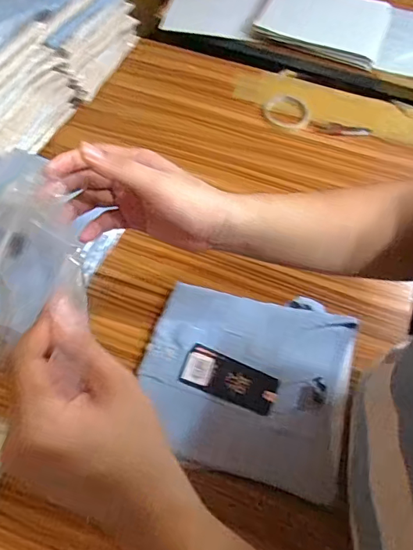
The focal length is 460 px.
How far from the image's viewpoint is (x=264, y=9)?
3.477 feet

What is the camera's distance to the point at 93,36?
807 millimetres

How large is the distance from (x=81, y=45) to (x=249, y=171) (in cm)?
37.7

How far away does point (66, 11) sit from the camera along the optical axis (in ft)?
2.377

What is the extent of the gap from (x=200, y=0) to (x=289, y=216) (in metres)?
0.926

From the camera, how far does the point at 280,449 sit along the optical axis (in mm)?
570

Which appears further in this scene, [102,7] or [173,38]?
[173,38]

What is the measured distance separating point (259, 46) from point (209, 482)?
815mm

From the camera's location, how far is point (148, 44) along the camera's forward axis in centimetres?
93.2

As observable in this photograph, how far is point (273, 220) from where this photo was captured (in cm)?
40.4

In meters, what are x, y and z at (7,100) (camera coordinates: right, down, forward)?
(-0.301, -0.266, 0.689)

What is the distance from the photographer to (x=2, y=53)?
649mm

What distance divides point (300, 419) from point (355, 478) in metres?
0.090

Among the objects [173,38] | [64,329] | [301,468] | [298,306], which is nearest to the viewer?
[64,329]

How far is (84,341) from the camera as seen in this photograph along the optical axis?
0.312 m

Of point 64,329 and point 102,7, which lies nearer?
point 64,329

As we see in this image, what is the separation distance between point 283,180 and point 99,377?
549mm

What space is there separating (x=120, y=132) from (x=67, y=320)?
0.599 m

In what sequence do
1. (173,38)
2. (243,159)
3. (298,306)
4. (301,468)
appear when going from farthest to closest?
1. (173,38)
2. (243,159)
3. (298,306)
4. (301,468)

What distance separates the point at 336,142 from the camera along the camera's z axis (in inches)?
31.53

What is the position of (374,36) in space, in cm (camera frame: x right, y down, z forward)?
(40.9, -58.1, 103.1)

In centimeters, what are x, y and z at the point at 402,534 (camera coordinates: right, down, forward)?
(14.5, 18.7, 36.7)

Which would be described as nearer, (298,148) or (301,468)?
(301,468)
